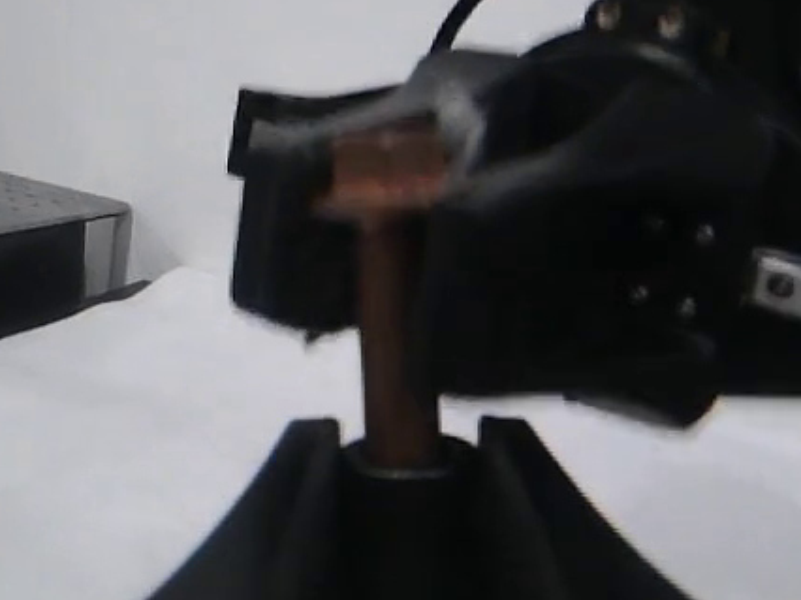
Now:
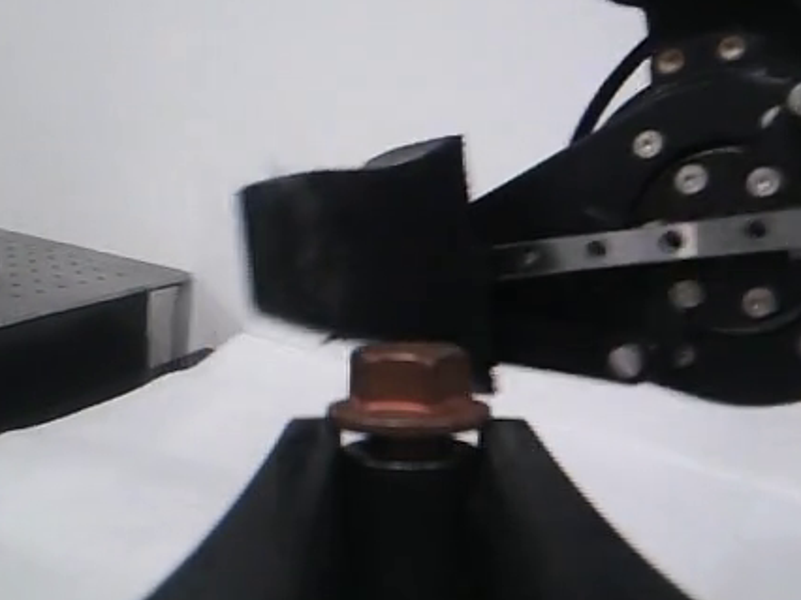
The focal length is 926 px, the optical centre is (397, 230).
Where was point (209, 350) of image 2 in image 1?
[147, 282]
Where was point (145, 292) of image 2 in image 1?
[81, 221]
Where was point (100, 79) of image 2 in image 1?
[37, 0]
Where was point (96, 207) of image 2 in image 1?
[33, 134]
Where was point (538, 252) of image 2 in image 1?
moved
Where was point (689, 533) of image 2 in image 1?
[617, 464]
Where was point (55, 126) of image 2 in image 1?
out of view
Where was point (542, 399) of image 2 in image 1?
hidden
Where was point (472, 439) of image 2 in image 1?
on the gripper
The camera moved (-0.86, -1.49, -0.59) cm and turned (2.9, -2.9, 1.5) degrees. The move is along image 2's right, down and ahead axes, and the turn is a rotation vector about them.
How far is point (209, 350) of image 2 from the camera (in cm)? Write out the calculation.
Same point in image 1: (147, 282)
Lens distortion: small
With the camera's turn undone = (147, 282) rotated by (-2.9, 2.9, -1.5) degrees = (198, 334)
Shift in y = 334 - 350 = -16 px
Pixels from centre = 334 - 230 = 104 px
Depth = (focal length * move down - pixels from centre * move ahead) / shift = (926 * (-1.49) - 104 * (-0.59)) / (-16) = (-1379.74 - (-61.36)) / (-16) = -1318.38 / (-16) = 82.4 cm
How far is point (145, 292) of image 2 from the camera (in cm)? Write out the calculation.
Same point in image 1: (81, 221)
Lens distortion: small
With the camera's turn undone = (81, 221) rotated by (-2.9, 2.9, -1.5) degrees = (133, 275)
Shift in y = 275 - 292 = -17 px
Pixels from centre = 275 - 230 = 45 px
Depth = (focal length * move down - pixels from centre * move ahead) / shift = (926 * (-1.49) - 45 * (-0.59)) / (-17) = (-1379.74 - (-26.55)) / (-17) = -1353.19 / (-17) = 79.6 cm
